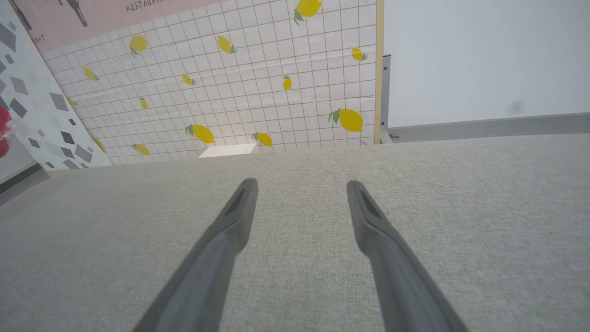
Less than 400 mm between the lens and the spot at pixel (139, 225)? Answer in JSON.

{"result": true}

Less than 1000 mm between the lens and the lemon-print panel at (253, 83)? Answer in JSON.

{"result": true}

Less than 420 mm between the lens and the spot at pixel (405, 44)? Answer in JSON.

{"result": false}

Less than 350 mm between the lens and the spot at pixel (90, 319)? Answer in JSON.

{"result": true}

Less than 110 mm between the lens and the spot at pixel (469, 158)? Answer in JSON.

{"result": false}

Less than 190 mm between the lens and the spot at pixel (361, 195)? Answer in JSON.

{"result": true}

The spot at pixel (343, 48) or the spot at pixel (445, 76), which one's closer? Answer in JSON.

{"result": "spot at pixel (343, 48)"}

